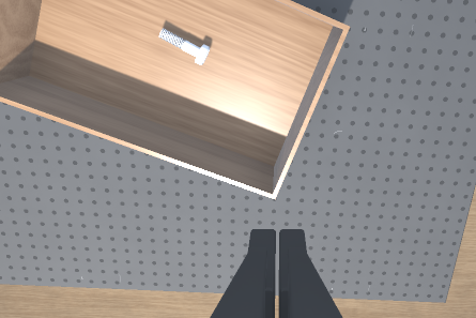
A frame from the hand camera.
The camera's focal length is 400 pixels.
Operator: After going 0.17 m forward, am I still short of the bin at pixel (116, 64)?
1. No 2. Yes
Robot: 2
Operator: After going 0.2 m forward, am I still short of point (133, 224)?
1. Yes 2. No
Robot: 1
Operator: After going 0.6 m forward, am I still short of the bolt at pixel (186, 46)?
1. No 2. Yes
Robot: 1
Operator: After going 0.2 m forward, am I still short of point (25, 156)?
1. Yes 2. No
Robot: 1
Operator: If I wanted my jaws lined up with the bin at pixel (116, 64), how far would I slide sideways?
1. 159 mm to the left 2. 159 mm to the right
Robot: 1
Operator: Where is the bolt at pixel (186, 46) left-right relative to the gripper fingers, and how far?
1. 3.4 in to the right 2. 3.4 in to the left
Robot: 2
